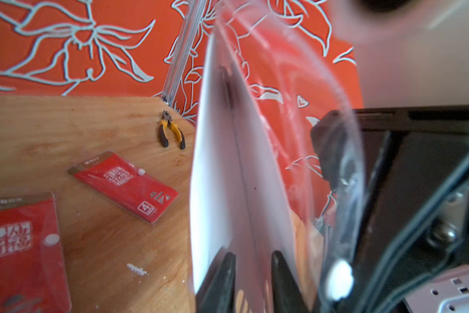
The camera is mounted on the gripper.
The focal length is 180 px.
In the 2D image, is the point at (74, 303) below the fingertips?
yes

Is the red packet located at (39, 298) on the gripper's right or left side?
left

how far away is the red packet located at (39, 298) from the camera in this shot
roughly 185 mm

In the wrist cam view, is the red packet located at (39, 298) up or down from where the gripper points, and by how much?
down by 115 mm

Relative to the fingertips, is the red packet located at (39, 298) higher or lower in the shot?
lower

